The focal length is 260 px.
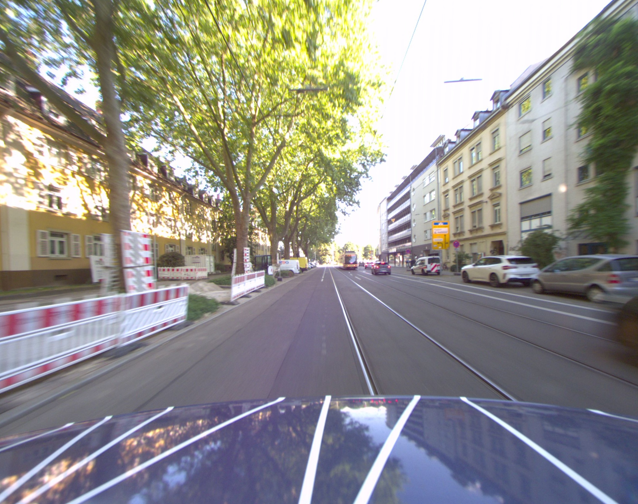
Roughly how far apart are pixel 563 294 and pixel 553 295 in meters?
1.04

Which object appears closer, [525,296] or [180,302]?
[180,302]

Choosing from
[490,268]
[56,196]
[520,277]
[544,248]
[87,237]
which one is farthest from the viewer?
[87,237]

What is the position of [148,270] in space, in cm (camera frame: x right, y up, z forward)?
(-528, -60, 834)

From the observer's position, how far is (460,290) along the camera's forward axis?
510 inches

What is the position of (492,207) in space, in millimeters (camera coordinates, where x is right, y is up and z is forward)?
(16307, 4121, 24297)

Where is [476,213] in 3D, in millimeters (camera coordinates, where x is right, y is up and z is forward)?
(16556, 4030, 27146)

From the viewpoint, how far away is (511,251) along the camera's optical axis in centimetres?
2153

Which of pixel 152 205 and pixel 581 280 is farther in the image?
pixel 152 205

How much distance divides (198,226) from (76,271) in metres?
19.0

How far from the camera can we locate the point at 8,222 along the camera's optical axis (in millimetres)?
14814

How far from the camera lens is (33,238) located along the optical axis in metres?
16.0

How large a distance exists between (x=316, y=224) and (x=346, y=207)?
1415 centimetres

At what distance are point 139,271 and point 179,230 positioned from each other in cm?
2552

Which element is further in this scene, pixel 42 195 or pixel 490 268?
pixel 42 195

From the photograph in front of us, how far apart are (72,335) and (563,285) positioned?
45.6ft

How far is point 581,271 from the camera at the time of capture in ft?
29.3

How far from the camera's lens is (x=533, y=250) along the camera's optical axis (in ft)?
52.9

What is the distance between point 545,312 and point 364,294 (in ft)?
22.1

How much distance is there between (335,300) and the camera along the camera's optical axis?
36.0ft

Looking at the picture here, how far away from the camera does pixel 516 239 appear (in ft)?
69.0

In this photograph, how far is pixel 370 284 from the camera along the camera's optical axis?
17237 mm

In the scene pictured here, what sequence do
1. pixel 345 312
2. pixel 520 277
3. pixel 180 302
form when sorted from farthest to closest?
pixel 520 277 > pixel 345 312 > pixel 180 302
